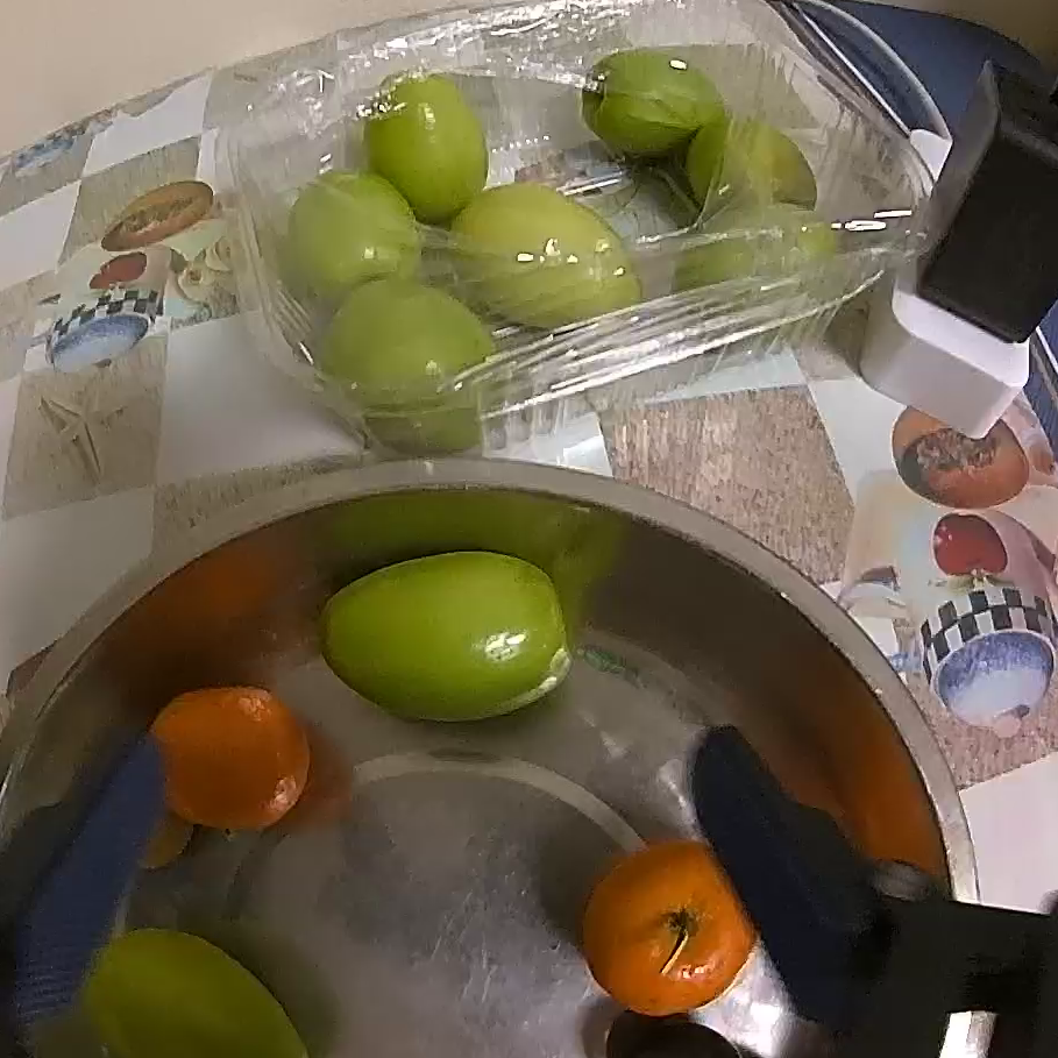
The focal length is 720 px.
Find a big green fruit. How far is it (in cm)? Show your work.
Position in the image: (445, 633)
Edges: (328, 666), (564, 613)
Size in pixels = sqrt((564 - 328)**2 + (666 - 613)**2) = 242 px
True size ~ 5.3 cm
Distance = focal length * true size / size in pixels = 720 * 5.3 / 242 = 15.8 cm
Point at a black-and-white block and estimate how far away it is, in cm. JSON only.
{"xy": [998, 241], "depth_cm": 12.5}
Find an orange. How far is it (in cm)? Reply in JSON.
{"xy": [232, 755], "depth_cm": 14.5}
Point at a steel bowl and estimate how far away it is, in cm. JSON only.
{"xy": [660, 544], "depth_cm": 14.8}
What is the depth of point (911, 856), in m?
0.114
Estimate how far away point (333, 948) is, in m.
0.153
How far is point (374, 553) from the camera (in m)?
0.169
